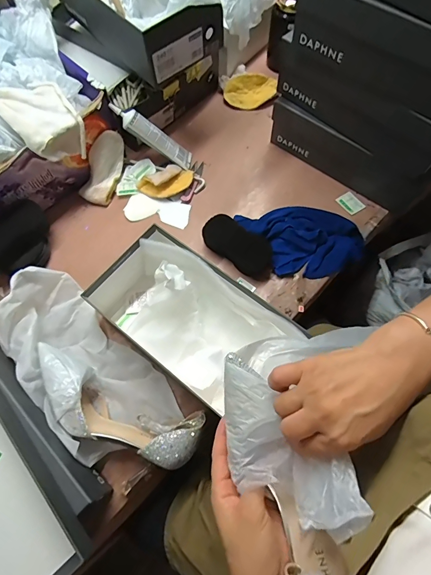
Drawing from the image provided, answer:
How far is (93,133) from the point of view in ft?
1.97

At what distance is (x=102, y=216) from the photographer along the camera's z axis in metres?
0.65

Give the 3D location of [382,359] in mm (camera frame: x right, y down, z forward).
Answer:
(139, 59, 289)

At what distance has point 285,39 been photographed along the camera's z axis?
536 mm

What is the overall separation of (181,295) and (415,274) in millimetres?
500

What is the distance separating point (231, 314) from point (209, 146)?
0.38 m

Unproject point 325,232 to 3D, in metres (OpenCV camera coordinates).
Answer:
(0.189, -0.095, 0.592)

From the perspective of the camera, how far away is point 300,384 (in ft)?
1.00

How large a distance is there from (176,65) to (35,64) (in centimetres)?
25.7

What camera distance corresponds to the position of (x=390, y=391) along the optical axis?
280 millimetres

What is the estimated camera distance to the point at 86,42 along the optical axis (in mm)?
660

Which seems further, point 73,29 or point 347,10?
point 73,29

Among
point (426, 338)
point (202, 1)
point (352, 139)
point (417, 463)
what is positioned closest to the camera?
point (417, 463)

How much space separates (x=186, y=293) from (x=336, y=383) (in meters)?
0.27

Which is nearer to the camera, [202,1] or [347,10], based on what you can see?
[347,10]

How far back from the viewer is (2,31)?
613mm

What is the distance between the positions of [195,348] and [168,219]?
0.831 ft

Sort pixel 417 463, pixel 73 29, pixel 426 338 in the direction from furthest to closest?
1. pixel 73 29
2. pixel 426 338
3. pixel 417 463

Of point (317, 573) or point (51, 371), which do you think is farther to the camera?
point (51, 371)

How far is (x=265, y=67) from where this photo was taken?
31.59 inches

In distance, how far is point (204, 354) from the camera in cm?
52.5

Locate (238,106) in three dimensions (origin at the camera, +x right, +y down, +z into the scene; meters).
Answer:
(0.050, -0.389, 0.737)

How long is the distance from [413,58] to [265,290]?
360mm
